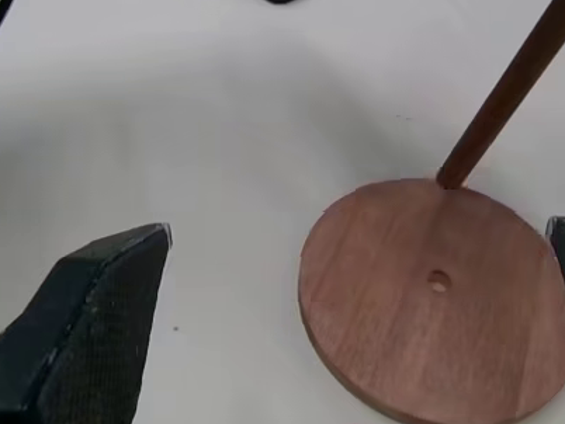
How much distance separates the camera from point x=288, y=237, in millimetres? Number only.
292

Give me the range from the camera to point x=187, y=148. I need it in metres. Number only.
0.326

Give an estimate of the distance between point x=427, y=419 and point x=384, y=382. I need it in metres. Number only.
0.022

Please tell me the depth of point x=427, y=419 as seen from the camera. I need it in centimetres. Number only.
22.9

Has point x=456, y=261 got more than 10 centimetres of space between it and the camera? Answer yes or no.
Yes

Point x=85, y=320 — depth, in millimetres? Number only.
69

